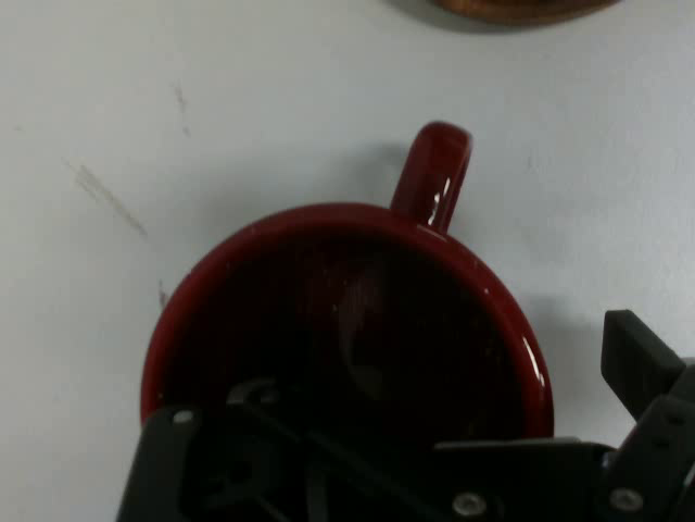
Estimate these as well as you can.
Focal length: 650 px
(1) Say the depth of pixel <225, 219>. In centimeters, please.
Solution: 25.5 centimeters.
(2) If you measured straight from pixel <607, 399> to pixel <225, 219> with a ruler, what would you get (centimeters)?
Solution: 15.4 centimeters.
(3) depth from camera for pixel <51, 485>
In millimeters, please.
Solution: 269 millimeters.
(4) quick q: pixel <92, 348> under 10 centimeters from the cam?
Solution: No.
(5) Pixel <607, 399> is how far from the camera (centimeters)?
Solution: 23.0 centimeters.
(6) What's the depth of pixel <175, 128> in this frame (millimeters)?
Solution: 260 millimeters.
